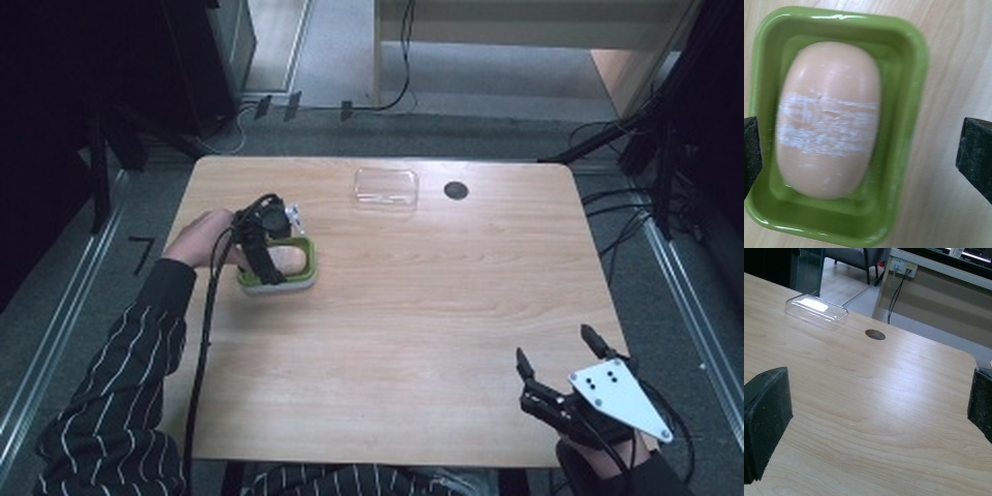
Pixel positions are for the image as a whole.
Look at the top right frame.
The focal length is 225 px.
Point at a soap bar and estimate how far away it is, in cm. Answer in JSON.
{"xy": [827, 118], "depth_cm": 11.6}
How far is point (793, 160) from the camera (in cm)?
12.3
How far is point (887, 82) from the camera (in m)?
0.136
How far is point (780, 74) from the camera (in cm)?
14.1
